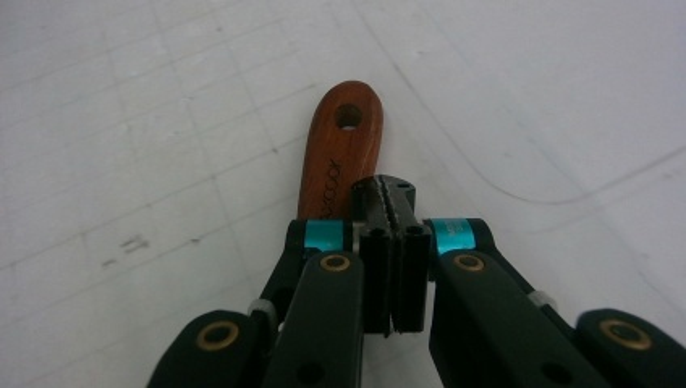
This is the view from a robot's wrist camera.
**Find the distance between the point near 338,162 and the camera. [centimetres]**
9.6 centimetres.

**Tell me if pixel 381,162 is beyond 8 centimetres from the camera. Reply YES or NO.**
YES.

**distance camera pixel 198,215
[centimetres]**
11.8 centimetres.

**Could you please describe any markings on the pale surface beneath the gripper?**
The surface has faint grid-like lines, a curved dark line and a few small smudges.

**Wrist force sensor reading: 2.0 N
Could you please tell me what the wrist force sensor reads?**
It reads 2.0 N.

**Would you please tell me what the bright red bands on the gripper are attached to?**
The bands are actually teal, on the gripper's fingers.

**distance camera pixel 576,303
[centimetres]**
10.1 centimetres.

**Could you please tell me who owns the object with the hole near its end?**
Sorry, the photo can't show that.

